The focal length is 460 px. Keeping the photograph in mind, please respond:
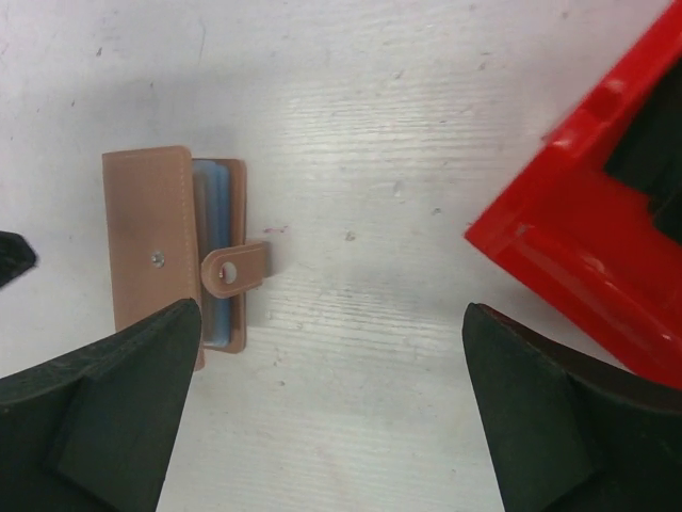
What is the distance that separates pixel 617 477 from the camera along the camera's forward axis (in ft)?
0.223

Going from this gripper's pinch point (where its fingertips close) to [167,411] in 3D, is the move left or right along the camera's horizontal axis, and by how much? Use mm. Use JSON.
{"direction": "left", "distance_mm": 42}

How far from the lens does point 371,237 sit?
0.737 ft

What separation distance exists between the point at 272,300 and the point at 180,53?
0.137 meters

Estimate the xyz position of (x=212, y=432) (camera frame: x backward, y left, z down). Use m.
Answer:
(-0.269, 0.075, 0.103)

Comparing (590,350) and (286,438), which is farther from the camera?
(286,438)

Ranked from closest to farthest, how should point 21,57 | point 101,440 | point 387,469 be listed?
1. point 101,440
2. point 387,469
3. point 21,57

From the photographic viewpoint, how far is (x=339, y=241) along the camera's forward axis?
0.753ft

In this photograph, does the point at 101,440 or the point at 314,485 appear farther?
the point at 314,485

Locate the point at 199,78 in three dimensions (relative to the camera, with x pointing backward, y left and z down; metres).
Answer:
(-0.238, 0.073, -0.092)

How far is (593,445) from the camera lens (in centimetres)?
7.5

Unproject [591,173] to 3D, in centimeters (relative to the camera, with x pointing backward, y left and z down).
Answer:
(-18.8, -10.3, -3.4)

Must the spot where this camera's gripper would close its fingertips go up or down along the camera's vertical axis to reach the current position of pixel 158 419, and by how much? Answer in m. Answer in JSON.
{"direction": "down", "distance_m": 0.022}

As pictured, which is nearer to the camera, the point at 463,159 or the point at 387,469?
the point at 463,159

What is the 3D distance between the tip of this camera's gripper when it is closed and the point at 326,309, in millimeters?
88

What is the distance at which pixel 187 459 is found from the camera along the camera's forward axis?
27.7 centimetres

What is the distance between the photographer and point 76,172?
0.269m

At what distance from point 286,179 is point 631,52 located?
15.4cm

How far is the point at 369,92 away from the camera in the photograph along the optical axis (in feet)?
0.704

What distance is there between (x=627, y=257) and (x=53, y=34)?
0.316m

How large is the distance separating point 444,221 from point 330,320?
0.076 meters

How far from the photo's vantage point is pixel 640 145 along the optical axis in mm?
180

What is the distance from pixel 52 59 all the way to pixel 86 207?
8.6 cm

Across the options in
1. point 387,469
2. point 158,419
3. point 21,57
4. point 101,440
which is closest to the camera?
point 101,440

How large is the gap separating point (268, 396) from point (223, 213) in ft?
0.335

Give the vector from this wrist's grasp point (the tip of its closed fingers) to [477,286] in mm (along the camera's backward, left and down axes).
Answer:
(-64, -67, -4)

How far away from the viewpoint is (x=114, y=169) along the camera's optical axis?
0.217 m
